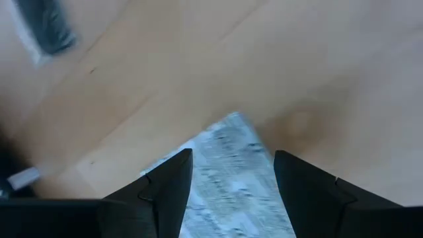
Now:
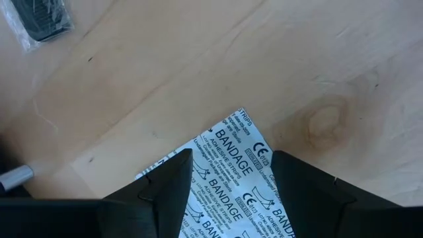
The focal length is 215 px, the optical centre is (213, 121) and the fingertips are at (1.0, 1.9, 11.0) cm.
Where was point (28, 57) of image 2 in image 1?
[37, 69]
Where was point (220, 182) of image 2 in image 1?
[218, 178]
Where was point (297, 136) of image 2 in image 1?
[285, 134]
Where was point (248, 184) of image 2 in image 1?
[245, 180]
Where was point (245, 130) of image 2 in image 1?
[241, 130]
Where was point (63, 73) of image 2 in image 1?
[68, 83]
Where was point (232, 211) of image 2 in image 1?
[230, 205]
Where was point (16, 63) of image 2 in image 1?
[26, 75]
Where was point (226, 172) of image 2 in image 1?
[224, 168]
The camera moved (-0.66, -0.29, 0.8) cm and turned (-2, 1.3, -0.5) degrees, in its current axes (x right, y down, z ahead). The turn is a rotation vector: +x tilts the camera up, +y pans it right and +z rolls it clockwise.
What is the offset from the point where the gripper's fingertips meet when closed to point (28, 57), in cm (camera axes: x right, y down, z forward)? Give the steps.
Same point in image 1: (37, 69)
Lens distortion: small
With the camera's turn undone = (37, 69) rotated by (2, -1.3, 0.5) degrees = (27, 58)
Parallax in x = 27 - 28 = -1 px, too small to triangulate
Depth ~ 11.6 cm
Right of the camera ~ -10.2 cm
Down from the camera ~ -3.5 cm
From the fingertips = (right, down, depth) - fingertips = (-10.2, -3.5, 11.6) - (1.0, 1.9, 11.0) = (-11.2, -5.4, 0.6) cm
Is that point where the fingertips would close? no
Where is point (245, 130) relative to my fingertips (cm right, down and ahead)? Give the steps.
Same point in image 1: (241, 130)
Lens distortion: small
With the camera's turn undone = (241, 130) rotated by (2, -1.3, 0.5) degrees = (236, 123)
Parallax in x = 236 - 245 = -9 px, too small to triangulate
Depth ~ 9.9 cm
Right of the camera = (x - centre x) * depth / focal length = (245 - 213) * 9.9 / 215 = 1.5 cm
Down from the camera = (y - centre y) * depth / focal length = (130 - 121) * 9.9 / 215 = 0.4 cm
From the fingertips = (right, down, depth) - fingertips = (1.5, 0.4, 9.9) - (1.0, 1.9, 11.0) = (0.5, -1.5, -1.1) cm
Is that point where the fingertips would close? maybe
